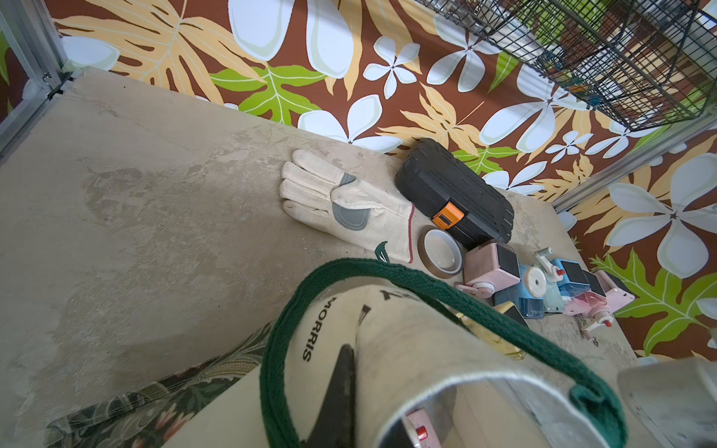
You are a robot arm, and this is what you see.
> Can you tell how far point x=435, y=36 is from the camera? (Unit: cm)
I'd estimate 39.6 cm.
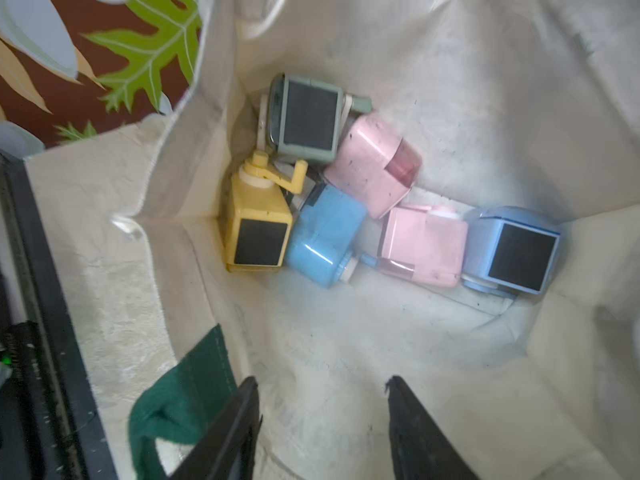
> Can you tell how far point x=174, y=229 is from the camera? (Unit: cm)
I'd estimate 13.0 cm.
